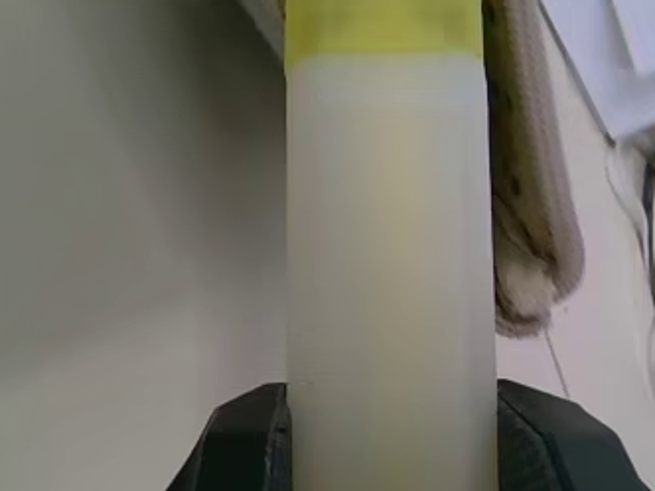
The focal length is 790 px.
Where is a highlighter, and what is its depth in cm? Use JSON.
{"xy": [387, 275], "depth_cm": 8.9}
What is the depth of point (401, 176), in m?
0.090
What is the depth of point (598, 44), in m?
0.313
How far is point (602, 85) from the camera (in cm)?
32.2
